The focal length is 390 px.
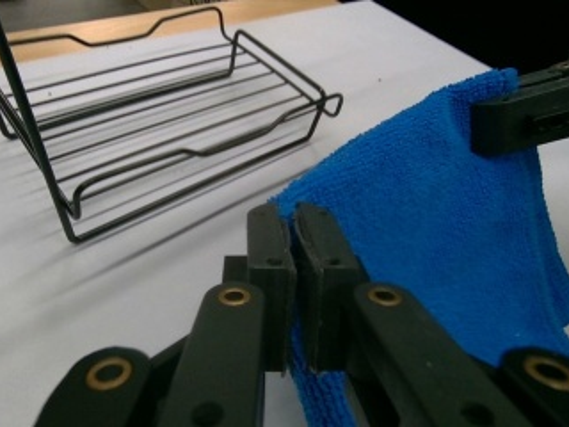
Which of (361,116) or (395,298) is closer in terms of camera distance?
(395,298)

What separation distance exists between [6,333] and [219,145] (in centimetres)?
17.7

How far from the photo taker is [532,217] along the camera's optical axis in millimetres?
186

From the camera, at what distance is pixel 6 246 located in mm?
197

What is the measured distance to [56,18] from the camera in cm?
149.2

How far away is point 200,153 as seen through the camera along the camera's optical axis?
0.894 feet

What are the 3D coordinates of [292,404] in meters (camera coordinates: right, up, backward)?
(0.003, -0.090, -0.182)

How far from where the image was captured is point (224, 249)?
230mm

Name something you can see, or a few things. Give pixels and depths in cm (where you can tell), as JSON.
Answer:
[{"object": "wire rack", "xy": [164, 125]}, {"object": "blue cloth", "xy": [447, 233], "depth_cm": 17.2}]

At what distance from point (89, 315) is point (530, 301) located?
21.4cm

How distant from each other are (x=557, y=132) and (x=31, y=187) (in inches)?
10.79

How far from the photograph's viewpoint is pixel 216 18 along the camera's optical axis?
46.2cm

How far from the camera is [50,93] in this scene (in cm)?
28.6

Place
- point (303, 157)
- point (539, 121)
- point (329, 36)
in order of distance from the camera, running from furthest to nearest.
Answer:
point (329, 36), point (303, 157), point (539, 121)

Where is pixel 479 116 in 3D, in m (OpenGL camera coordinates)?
(0.079, 0.040, -0.165)

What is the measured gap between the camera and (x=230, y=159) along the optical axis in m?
0.285

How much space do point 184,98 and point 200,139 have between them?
5.5 centimetres

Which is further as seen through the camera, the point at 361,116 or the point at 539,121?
the point at 361,116
